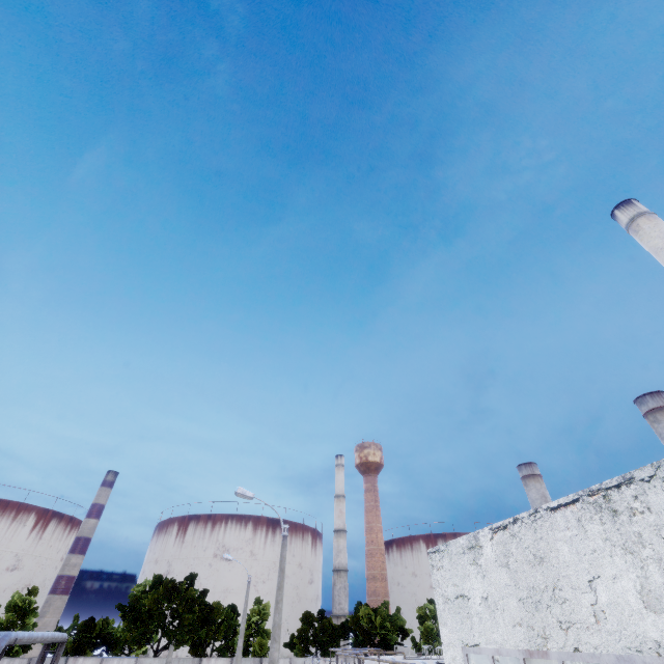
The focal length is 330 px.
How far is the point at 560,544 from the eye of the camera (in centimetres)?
806

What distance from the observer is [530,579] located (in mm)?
8664

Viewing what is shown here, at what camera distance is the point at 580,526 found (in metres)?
7.69

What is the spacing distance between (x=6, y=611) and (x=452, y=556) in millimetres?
45956

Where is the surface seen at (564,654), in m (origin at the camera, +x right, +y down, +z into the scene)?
(5.28, 7.30, 7.53)

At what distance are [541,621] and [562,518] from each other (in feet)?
8.61

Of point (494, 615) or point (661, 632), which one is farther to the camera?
point (494, 615)

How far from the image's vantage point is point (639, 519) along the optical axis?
6.61m

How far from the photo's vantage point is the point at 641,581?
6.39 m

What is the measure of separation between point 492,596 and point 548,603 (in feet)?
6.94

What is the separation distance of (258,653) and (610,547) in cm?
4257

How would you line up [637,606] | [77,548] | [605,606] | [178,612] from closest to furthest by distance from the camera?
[637,606] → [605,606] → [178,612] → [77,548]

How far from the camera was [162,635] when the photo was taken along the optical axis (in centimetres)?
3338

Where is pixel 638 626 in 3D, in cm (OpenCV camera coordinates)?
(582, 559, 630)

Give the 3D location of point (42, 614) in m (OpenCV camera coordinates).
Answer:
(-61.80, 60.25, 70.75)

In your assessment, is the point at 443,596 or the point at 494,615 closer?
the point at 494,615

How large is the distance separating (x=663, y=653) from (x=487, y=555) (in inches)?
183

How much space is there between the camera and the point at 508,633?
8984mm

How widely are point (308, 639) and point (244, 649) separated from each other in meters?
6.96

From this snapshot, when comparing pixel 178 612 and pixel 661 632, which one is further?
pixel 178 612

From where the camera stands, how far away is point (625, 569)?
6.69m

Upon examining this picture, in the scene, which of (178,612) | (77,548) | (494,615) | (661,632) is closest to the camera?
(661,632)

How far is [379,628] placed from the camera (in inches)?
1543
